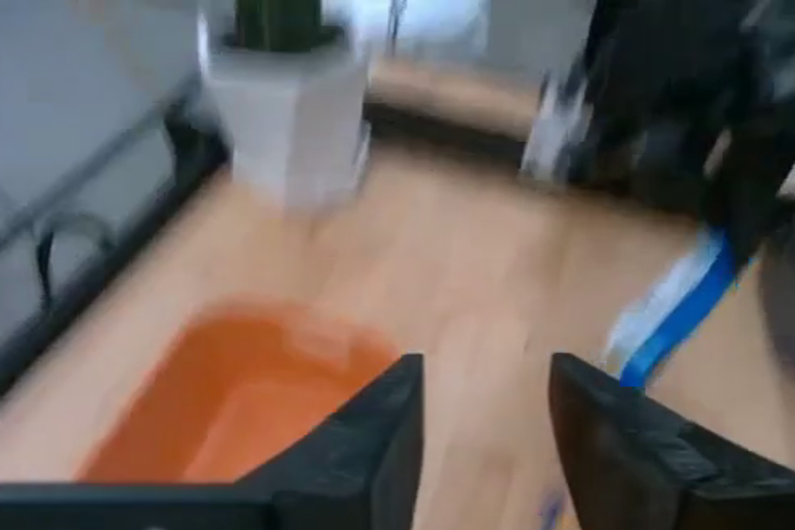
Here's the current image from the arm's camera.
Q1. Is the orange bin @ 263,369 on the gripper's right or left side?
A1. Left.

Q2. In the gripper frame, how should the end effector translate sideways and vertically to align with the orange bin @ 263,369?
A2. Left 13.7 cm, down 11.7 cm.

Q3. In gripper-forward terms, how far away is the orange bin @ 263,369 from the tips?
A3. 22.6 cm.

